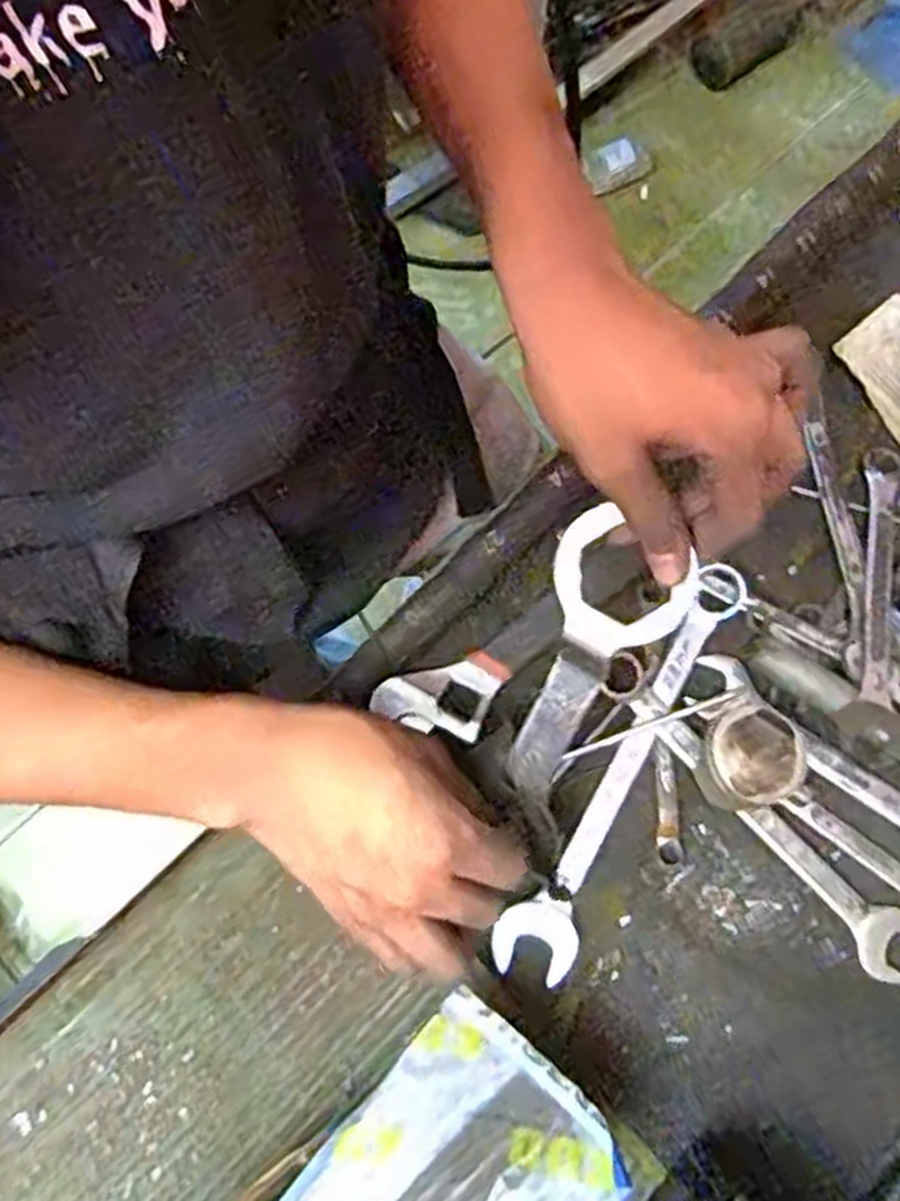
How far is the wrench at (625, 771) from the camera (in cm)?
50.8
